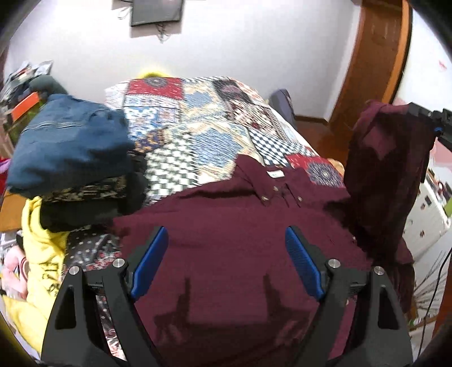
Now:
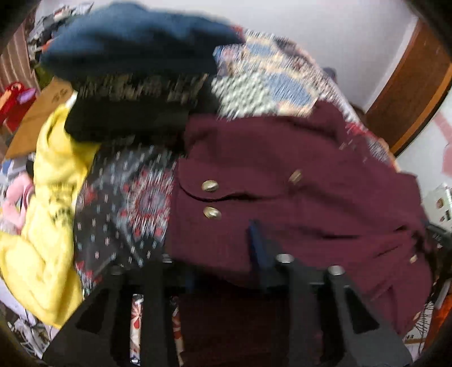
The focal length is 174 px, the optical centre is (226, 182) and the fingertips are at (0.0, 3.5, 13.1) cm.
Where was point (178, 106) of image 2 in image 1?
[112, 199]
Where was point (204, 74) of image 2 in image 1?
[121, 175]
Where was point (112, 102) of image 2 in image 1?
[66, 201]
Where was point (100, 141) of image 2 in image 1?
[67, 231]
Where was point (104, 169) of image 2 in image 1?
[74, 253]
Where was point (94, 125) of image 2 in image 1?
[59, 222]
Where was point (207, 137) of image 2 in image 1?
[129, 232]
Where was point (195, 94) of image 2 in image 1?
[123, 187]
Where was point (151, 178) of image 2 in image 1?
[107, 259]
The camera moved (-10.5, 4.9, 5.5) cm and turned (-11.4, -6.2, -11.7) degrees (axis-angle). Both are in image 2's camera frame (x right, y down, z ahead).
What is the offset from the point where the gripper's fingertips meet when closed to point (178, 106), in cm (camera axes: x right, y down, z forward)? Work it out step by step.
Same point in image 1: (112, 199)
Lens distortion: too large to triangulate
Depth: about 21.5 cm
Right of the camera: about -6.6 cm
Down from the camera: about -10.4 cm
Offset = (right, down, depth) - fingertips = (-6.6, -10.4, 21.5) - (0.0, 3.5, 13.1) = (-6.6, -13.9, 8.4) cm
Would closing now pinch that exact spot? no
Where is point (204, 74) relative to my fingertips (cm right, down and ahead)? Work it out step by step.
Same point in image 1: (121, 175)
Lens distortion: too large to triangulate
Depth: about 20.6 cm
Right of the camera: about -3.0 cm
Down from the camera: about -14.9 cm
Offset = (right, down, depth) - fingertips = (-3.0, -14.9, 20.6) - (0.0, 3.5, 13.1) = (-3.0, -18.4, 7.5) cm
Would closing now pinch that exact spot? no
